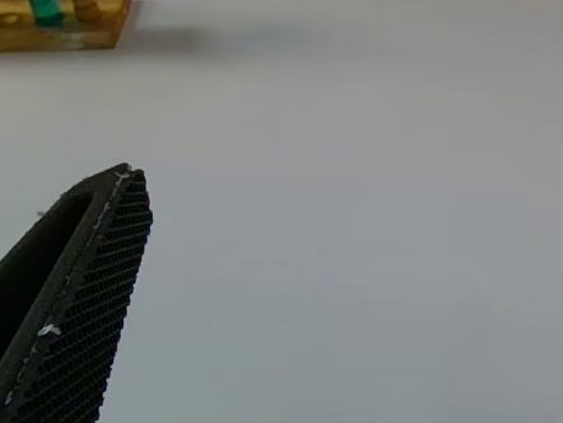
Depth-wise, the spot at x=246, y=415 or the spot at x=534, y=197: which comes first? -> The spot at x=246, y=415.
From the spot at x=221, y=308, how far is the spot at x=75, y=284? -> Around 0.249 m, point to point.
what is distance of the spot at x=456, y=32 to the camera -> The depth is 0.540 m.
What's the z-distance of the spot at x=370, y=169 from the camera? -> Its depth is about 0.426 m.
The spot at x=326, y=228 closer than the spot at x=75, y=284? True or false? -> false
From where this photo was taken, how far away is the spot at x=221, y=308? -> I'd estimate 0.345 m.
